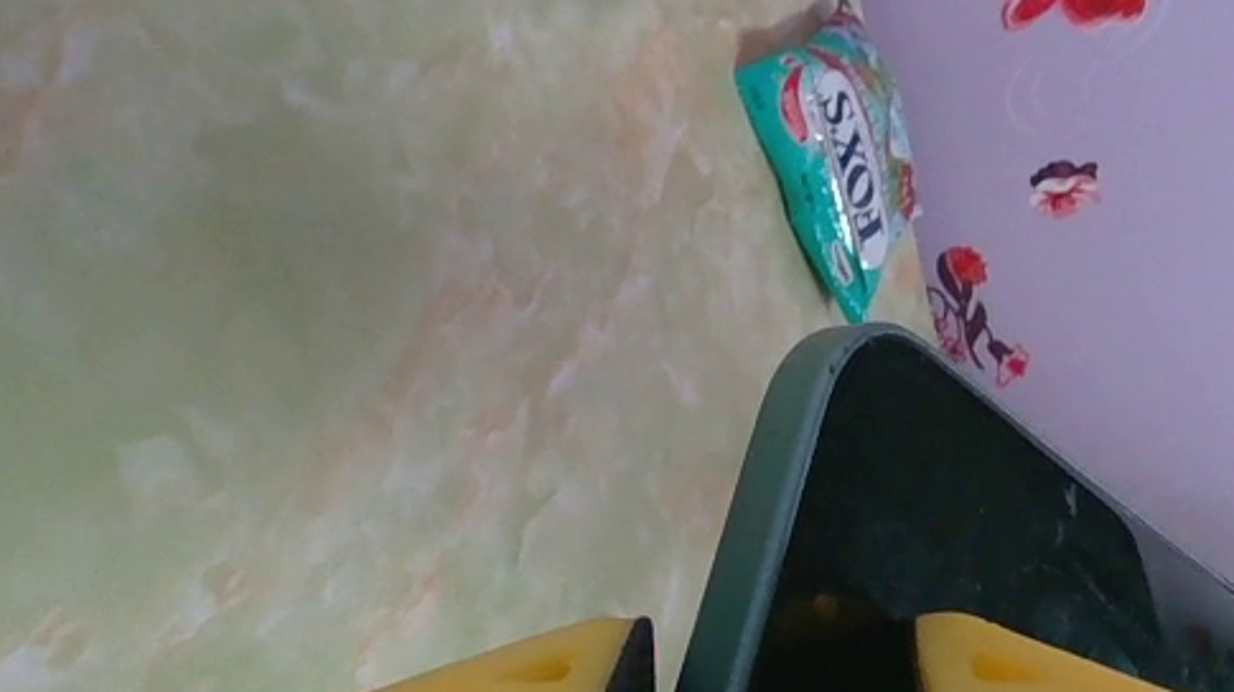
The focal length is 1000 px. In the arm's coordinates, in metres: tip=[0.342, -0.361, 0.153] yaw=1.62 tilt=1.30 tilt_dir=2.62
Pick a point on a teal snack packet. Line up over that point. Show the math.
Teal snack packet: at (838, 166)
Going straight down, the gripper lands at: (767, 604)
Error right in the picture ≈ 0.282 m
Error up in the picture ≈ 0.237 m
Picture right, in the arm's axes = (cos(yaw), sin(yaw)) = (cos(1.62), sin(1.62)) = (-0.049, 0.999)
Picture up, in the arm's axes = (-sin(yaw), cos(yaw)) = (-0.999, -0.049)
Move = error right * picture right + error up * picture up = 0.282 * (-0.049, 0.999) + 0.237 * (-0.999, -0.049) = (-0.251, 0.270) m
Target = tip + move = (0.342, -0.361) + (-0.251, 0.270) = (0.091, -0.091) m
Length of the move = sqrt((-0.251)^2 + 0.270^2) = 0.369 m
Already lined up (within 0.02 m)? 0.369 >= 0.02, so no
